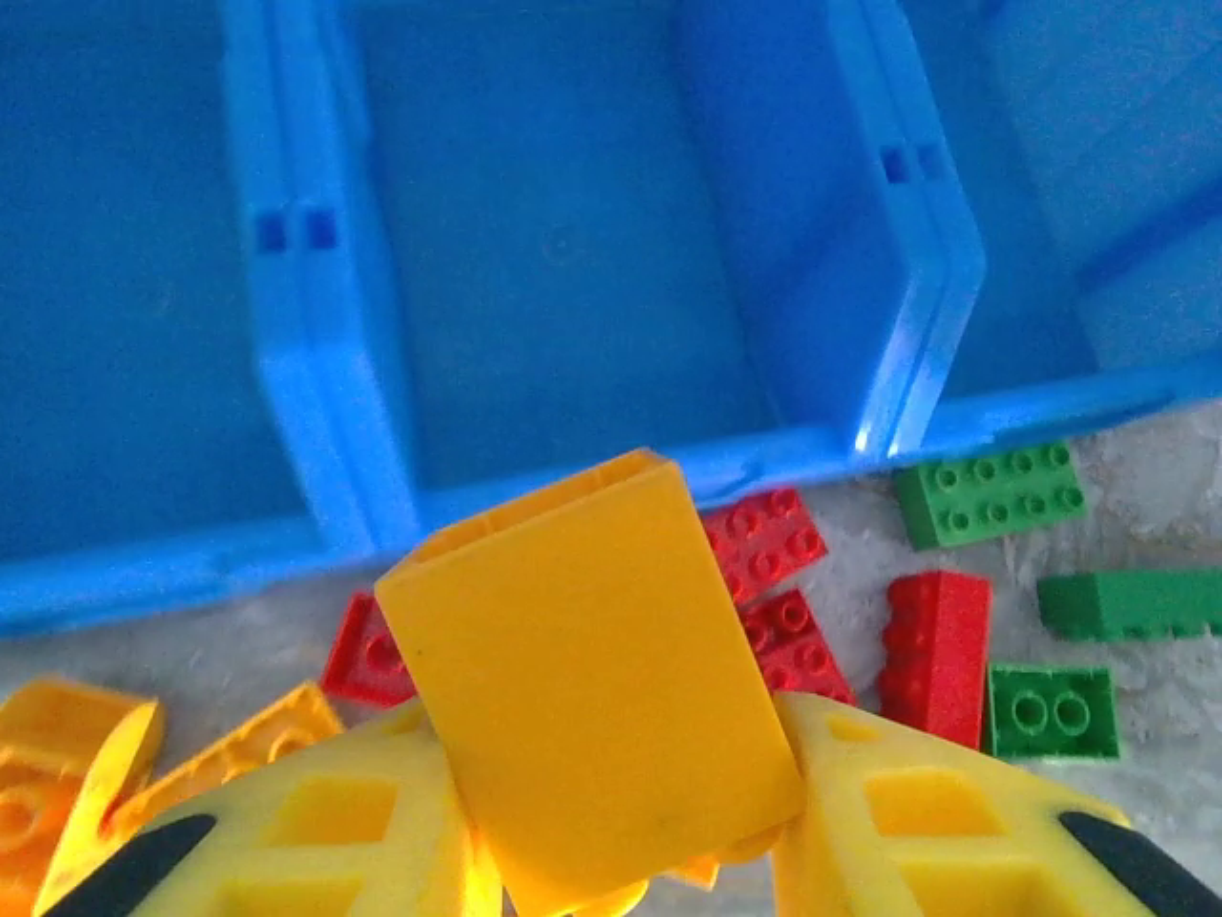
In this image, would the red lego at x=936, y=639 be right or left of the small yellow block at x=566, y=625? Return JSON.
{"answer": "right"}
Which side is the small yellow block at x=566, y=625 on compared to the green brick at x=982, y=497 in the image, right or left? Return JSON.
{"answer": "left"}
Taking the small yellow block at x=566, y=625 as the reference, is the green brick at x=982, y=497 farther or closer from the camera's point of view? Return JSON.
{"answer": "farther"}
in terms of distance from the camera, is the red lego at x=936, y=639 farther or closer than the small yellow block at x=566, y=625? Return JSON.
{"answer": "farther"}
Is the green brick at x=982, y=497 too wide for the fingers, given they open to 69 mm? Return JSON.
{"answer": false}
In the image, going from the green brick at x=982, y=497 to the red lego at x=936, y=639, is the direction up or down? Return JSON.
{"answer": "down"}
